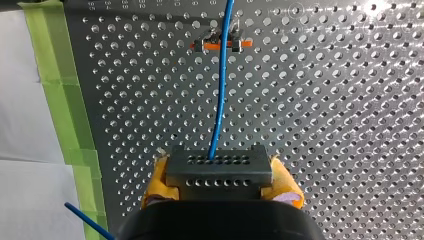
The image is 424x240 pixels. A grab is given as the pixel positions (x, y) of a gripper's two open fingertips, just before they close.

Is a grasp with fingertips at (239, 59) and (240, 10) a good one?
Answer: Yes

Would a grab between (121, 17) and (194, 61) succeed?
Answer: No

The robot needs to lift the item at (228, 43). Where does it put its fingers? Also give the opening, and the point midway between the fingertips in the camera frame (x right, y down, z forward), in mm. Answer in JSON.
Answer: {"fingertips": [[222, 9], [224, 60]], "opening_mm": 35, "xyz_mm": [7, -66, 216]}

